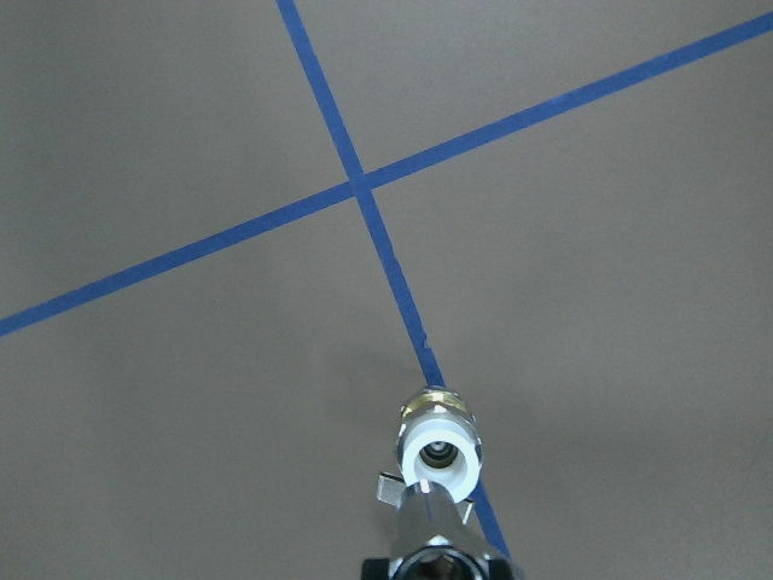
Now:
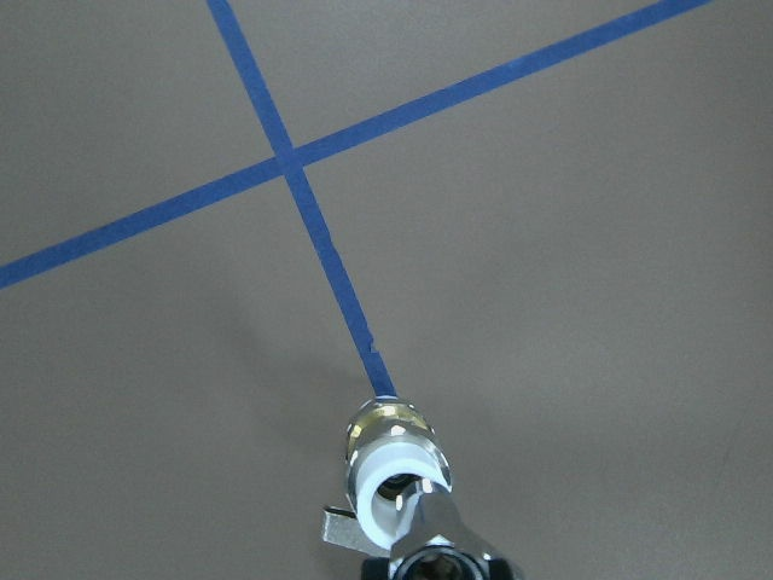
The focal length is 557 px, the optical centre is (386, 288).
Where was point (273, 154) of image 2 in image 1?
[347, 178]
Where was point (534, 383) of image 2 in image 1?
[569, 382]
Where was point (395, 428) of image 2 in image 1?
[437, 407]
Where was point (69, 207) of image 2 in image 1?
[186, 220]
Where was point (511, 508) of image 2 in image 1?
[545, 492]
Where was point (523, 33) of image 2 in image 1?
[566, 73]
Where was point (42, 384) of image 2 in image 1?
[160, 361]
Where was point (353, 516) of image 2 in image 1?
[402, 480]
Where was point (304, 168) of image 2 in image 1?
[373, 190]
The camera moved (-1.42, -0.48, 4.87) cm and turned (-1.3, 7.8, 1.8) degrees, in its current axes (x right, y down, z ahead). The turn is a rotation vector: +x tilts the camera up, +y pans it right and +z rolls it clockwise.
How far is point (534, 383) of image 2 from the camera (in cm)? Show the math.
Match in image 1: (569, 382)
Lens distortion: small
Corrected for the turn = (569, 382) rotated by (1.3, -7.8, -1.8) degrees = (490, 362)
Shift in x = 490 - 534 = -44 px
Pixels from centre = 490 - 386 = 104 px
Depth = (focal length * move right - pixels from centre * move ahead) / shift = (557 * (-1.42) - 104 * 4.87) / (-44) = (-790.94 - 506.48) / (-44) = -1297.42 / (-44) = 29.5 cm
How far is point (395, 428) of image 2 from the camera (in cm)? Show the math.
Match in image 1: (437, 407)
Lens distortion: small
Corrected for the turn = (437, 407) rotated by (1.3, -7.8, -1.8) degrees = (364, 393)
Shift in y = 393 - 428 = -35 px
Pixels from centre = 393 - 288 = 105 px
Depth = (focal length * move down - pixels from centre * move ahead) / shift = (557 * (-0.48) - 105 * 4.87) / (-35) = (-267.36 - 511.35) / (-35) = -778.71 / (-35) = 22.2 cm
